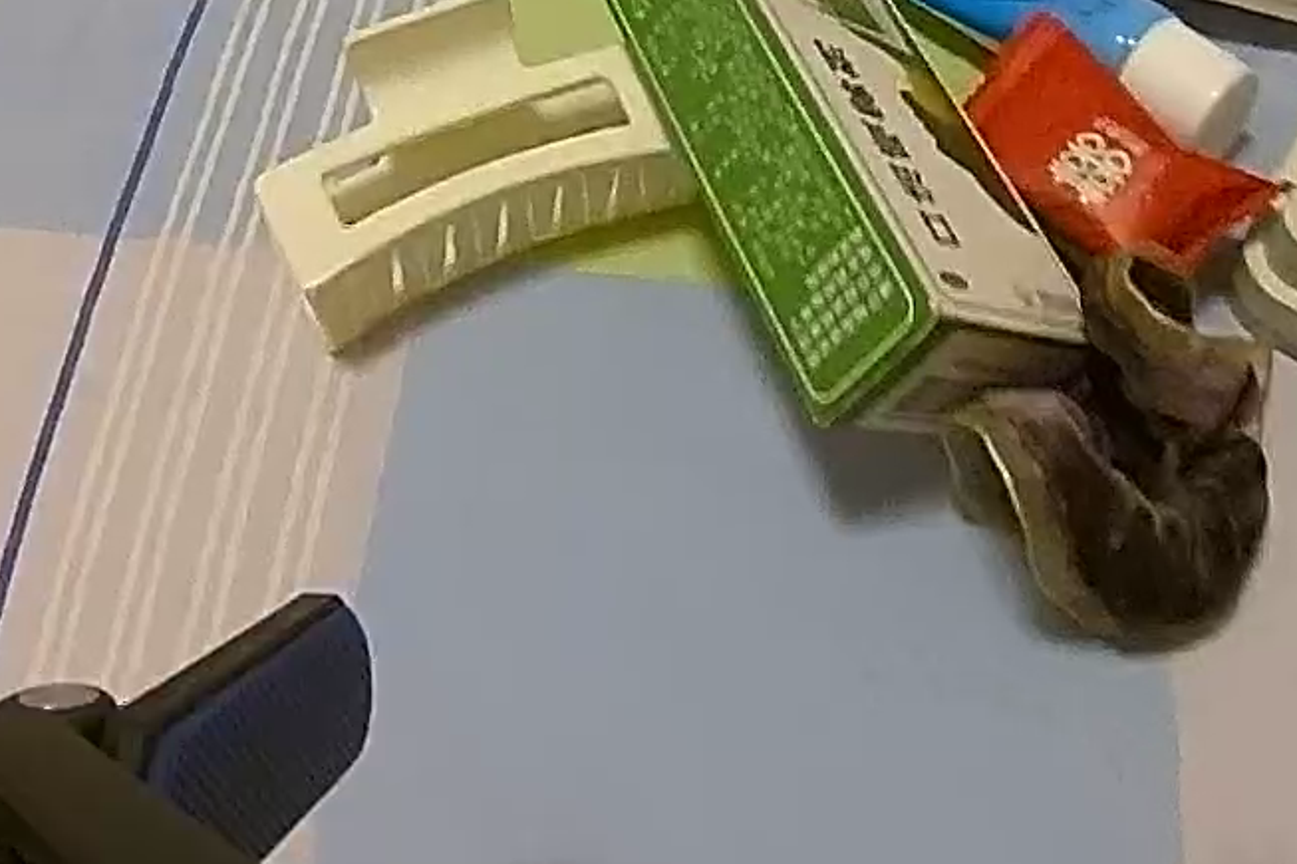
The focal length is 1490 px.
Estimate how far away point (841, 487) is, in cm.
27.6
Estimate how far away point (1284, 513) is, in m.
0.280
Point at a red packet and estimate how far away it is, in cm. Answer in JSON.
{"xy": [1105, 161], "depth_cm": 29.5}
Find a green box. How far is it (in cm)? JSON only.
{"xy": [817, 161], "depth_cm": 25.3}
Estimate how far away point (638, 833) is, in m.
0.236
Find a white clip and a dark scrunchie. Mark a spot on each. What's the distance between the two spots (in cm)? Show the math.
White clip: at (469, 191), depth ~ 27.4 cm
Dark scrunchie: at (1145, 479), depth ~ 26.6 cm
Offset in the image plane ~ 13.7 cm
Depth offset = 27.4 - 26.6 = 0.8 cm
Straight-line distance = sqrt(offset in the image plane**2 + depth offset**2) = sqrt(13.7**2 + 0.8**2) = 13.7 cm
